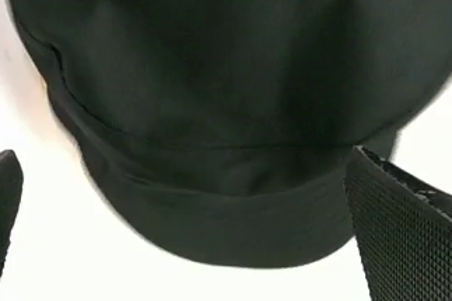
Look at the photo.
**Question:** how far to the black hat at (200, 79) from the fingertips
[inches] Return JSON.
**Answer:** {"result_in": 1.7}

